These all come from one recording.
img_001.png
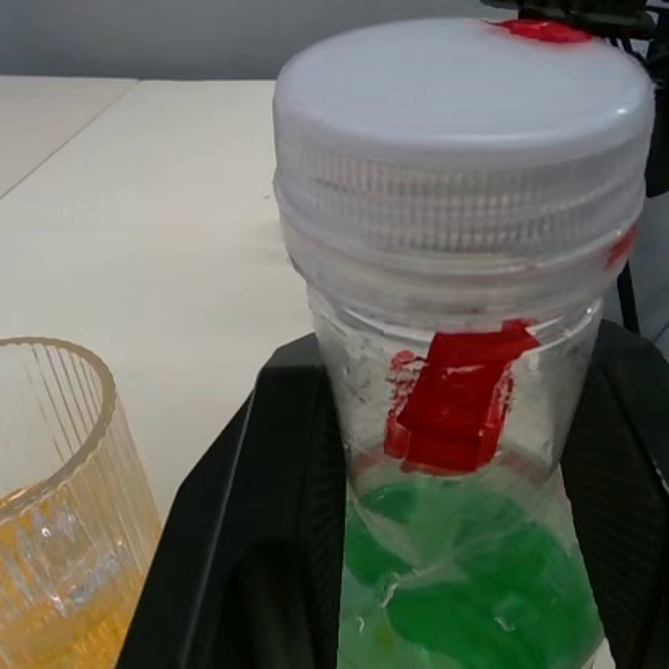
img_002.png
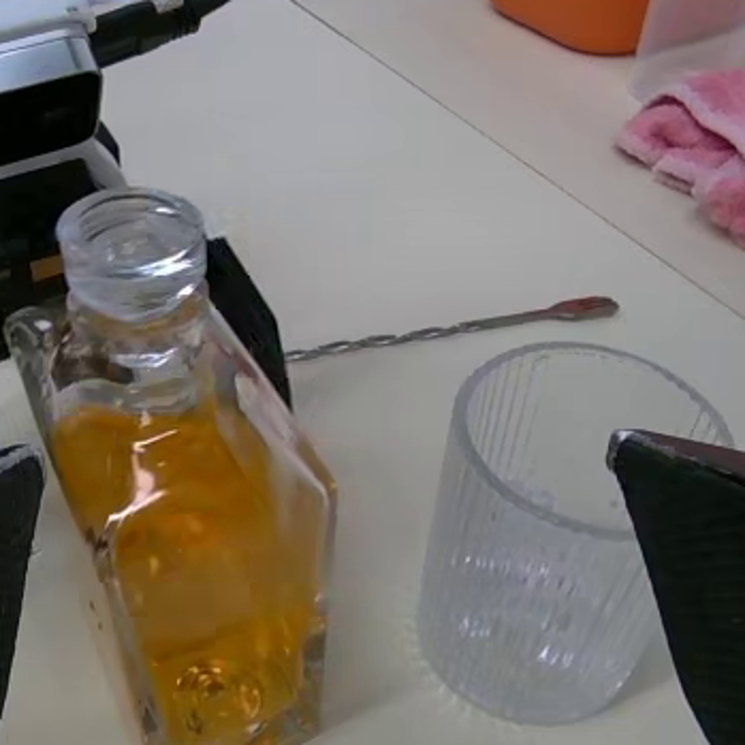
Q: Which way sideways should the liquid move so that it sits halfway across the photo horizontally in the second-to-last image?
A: left
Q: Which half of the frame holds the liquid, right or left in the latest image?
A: left
